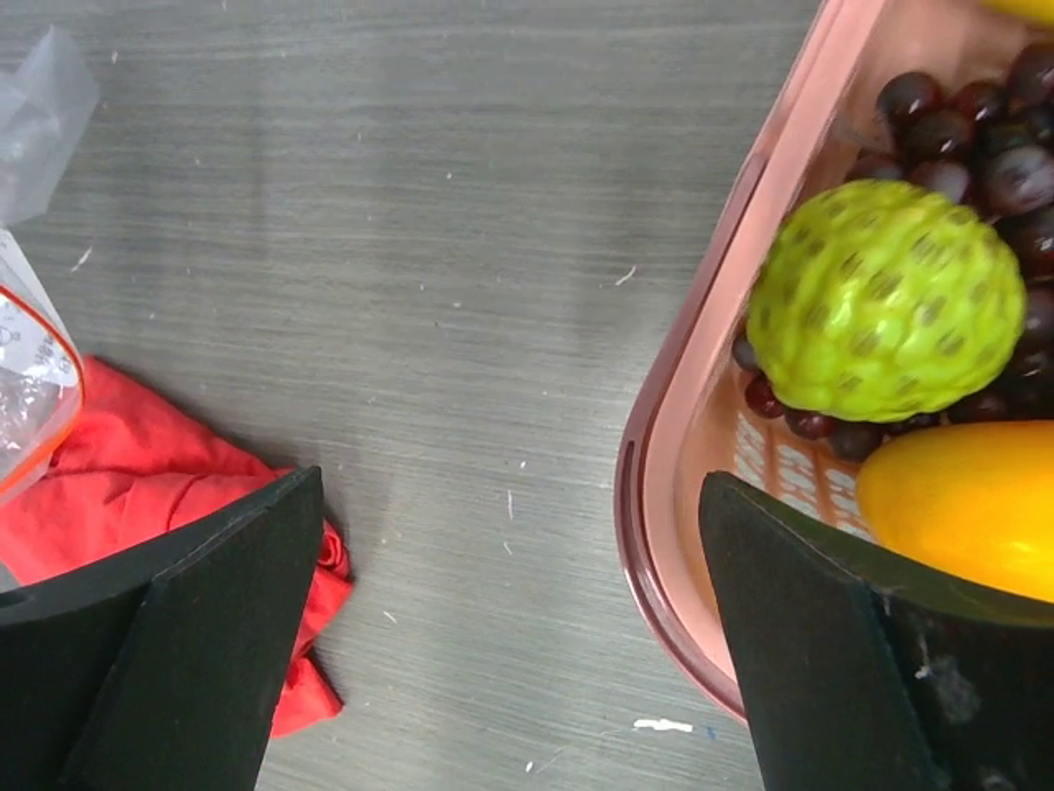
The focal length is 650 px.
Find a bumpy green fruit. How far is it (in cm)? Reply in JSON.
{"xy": [890, 297], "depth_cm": 16.8}
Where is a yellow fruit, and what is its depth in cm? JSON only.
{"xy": [964, 503], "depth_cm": 18.8}
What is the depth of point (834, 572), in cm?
8.6
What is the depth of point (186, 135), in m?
0.362
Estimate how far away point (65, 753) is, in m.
0.069
